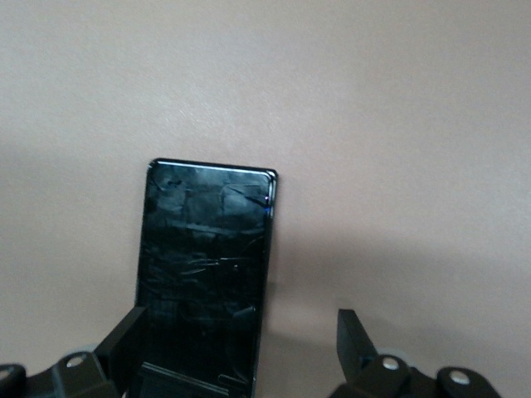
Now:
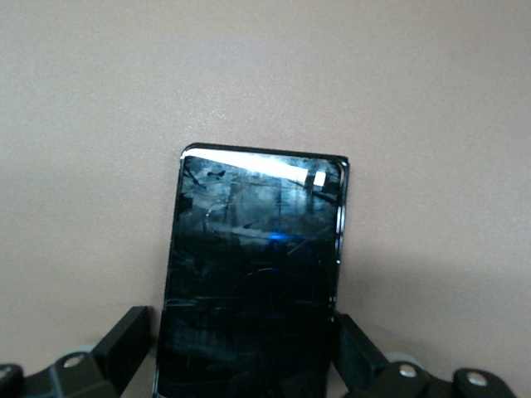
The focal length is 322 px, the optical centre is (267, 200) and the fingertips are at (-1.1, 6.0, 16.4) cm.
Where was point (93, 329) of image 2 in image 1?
[83, 303]
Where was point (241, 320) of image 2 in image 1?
[194, 295]
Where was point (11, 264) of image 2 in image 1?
[15, 252]
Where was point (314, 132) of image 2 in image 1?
[251, 147]
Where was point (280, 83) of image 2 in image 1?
[224, 105]
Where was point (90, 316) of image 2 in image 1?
[80, 293]
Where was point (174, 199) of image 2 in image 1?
[143, 201]
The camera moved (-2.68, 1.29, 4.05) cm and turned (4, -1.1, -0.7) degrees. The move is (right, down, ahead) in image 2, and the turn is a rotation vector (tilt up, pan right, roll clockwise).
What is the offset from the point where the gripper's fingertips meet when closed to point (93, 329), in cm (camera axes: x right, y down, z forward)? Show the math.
Match in image 1: (83, 303)
Lens distortion: small
Without the rotation = (83, 303) rotated by (-4, 1.1, 0.7) degrees = (85, 325)
Disparity in x = 85 − 93 = -8 px, too small to triangulate
Depth ≈ 14.9 cm
Right of the camera ≈ -8.2 cm
Down from the camera ≈ 6.1 cm
From the fingertips = (right, down, depth) − fingertips = (-8.2, 6.1, 14.9) − (-1.1, 6.0, 16.4) = (-7.1, 0.1, -1.5) cm
Between the fingers? no
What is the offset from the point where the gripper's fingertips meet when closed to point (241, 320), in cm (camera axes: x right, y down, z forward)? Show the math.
Match in image 1: (194, 295)
Lens distortion: small
Without the rotation = (194, 295) rotated by (-4, 1.1, 0.7) degrees = (198, 319)
Disparity in x = 198 − 241 = -43 px
Pixels from centre = 198 − 267 = -69 px
Depth = (focal length × move right − pixels from centre × move ahead) / disparity = (322 × (-2.68) − (-69) × 4.05) / (-43) = (-862.96 − (-279.45)) / (-43) = -583.51 / (-43) = 13.6 cm
Right of the camera = (x − centre x) × depth / focal length = (241 − 267) × 13.6 / 322 = -1.1 cm
Down from the camera = (y − centre y) × depth / focal length = (320 − 200) × 13.6 / 322 = 5.1 cm
From the fingertips = (right, down, depth) − fingertips = (-1.1, 5.1, 13.6) − (-1.1, 6.0, 16.4) = (0.0, -0.9, -2.8) cm
Between the fingers? maybe
